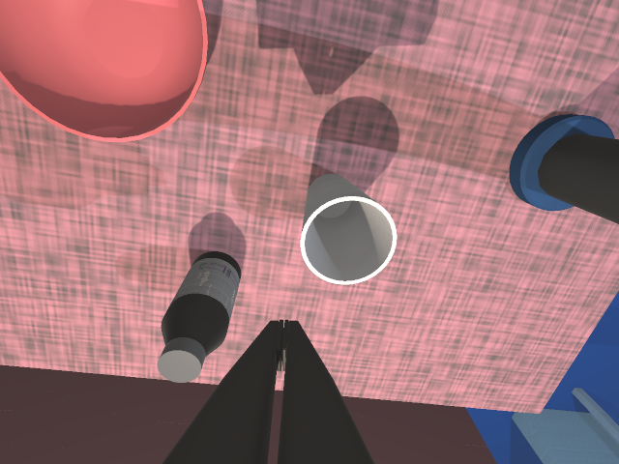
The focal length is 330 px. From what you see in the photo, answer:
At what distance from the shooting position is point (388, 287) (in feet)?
1.22

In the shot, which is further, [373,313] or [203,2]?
[373,313]

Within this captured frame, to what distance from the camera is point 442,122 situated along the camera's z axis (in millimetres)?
305

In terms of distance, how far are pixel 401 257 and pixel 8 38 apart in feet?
1.23

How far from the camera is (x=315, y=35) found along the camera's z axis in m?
0.27

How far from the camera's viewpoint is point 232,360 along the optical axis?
39.9 cm

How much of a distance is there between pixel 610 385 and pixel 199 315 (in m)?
2.37

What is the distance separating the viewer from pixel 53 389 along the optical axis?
1.705ft

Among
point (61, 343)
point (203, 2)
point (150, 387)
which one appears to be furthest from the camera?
point (150, 387)

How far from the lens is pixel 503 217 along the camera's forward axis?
346 mm

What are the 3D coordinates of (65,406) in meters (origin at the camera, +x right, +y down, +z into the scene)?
(-0.368, 0.263, 0.498)

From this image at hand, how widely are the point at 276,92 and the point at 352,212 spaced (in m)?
0.13

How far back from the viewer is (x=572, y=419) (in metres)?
1.75

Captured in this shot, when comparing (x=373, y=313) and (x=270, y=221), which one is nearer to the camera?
(x=270, y=221)

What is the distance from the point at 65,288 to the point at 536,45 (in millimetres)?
507

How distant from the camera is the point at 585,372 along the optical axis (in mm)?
1700

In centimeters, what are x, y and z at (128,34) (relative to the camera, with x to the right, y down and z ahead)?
(-14.3, -15.6, 26.0)
